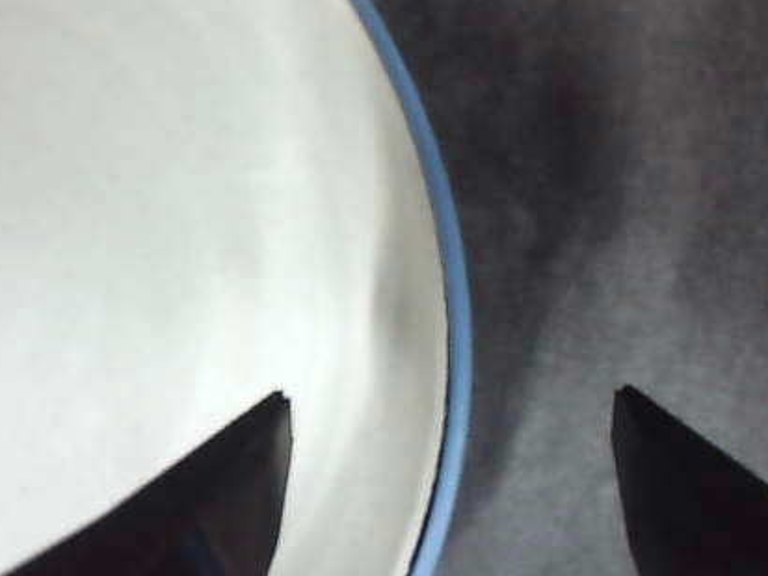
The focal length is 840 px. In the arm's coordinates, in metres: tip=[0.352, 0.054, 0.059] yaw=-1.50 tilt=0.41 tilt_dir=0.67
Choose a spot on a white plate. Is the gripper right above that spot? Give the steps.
White plate: at (99, 201)
Going straight down, the gripper lands at: (466, 404)
Error right in the picture ≈ -0.076 m
Error up in the picture ≈ 0.030 m
Picture right, in the arm's axes = (cos(yaw), sin(yaw)) = (cos(-1.50), sin(-1.50)) = (0.071, -0.997)
Picture up, in the arm's axes = (-sin(yaw), cos(yaw)) = (0.997, 0.071)
Move = error right · picture right + error up · picture up = -0.076 · (0.071, -0.997) + 0.030 · (0.997, 0.071) = (0.025, 0.078) m
New position = tip + move = (0.352, 0.054) + (0.025, 0.078) = (0.377, 0.132) m
Length of the move = √(0.025² + 0.078²) = 0.082 m
Lined up (within 0.02 m)? 0.082 ≥ 0.02, so no
